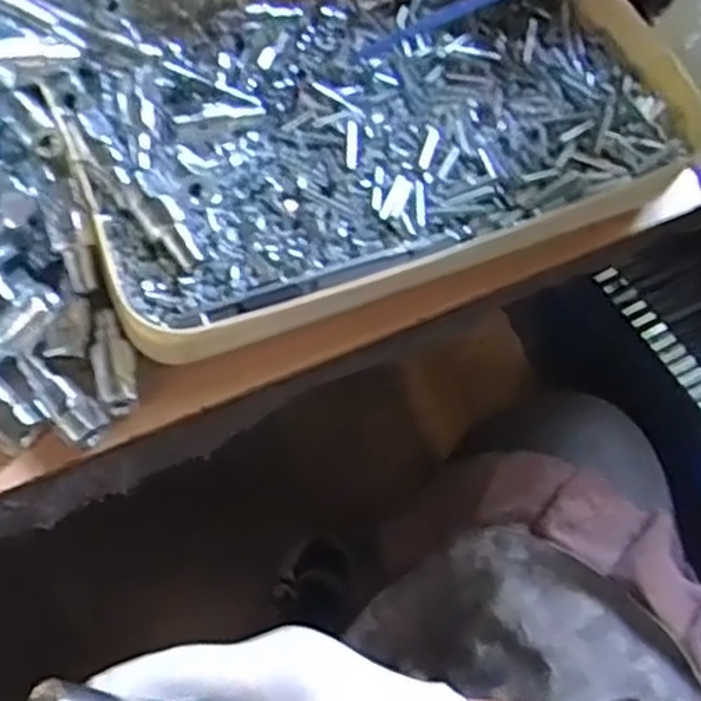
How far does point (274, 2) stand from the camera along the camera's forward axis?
49.5 cm

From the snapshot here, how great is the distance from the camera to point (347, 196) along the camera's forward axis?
41.8 centimetres

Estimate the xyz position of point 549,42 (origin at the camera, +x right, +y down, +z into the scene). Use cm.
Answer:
(10.9, -17.6, 50.7)

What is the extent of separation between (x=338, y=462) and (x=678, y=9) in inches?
26.19

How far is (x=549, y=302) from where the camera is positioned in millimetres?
775

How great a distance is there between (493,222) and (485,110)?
0.274ft

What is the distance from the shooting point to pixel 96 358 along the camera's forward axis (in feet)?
1.23

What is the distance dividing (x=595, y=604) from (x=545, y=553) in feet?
0.13

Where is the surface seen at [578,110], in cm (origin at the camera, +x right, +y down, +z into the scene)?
(11.9, -12.9, 48.0)

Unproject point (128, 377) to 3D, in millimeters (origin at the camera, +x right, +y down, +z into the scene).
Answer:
(-103, 13, 370)

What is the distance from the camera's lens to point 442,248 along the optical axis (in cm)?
40.3

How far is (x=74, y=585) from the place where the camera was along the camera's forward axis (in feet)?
2.73

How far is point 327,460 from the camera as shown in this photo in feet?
3.40

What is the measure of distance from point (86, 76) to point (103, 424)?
19.0 centimetres

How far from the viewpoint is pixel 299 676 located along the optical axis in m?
0.33

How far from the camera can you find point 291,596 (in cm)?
86.8

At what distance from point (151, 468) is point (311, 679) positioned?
12.4 cm

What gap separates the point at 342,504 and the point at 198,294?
690mm
